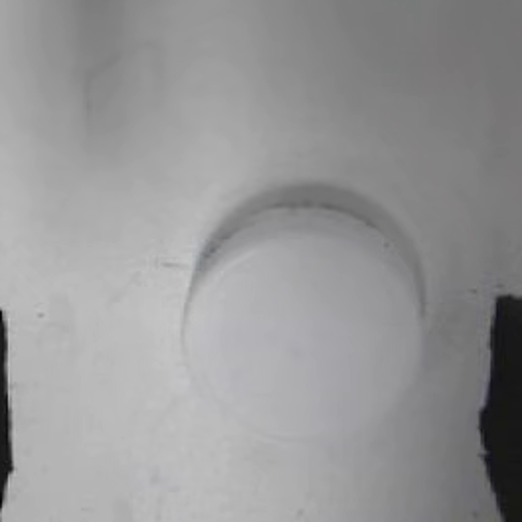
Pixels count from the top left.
Operator: Would you mind estimating how wide the cap is, in mm? No need to be exact. Reply in plain English.
Robot: Around 40 mm across.
Operator: Depth to the cap, please. I need it in mm. No need to be exact. Reply in plain English.
Robot: The camera is 163 mm from the cap.
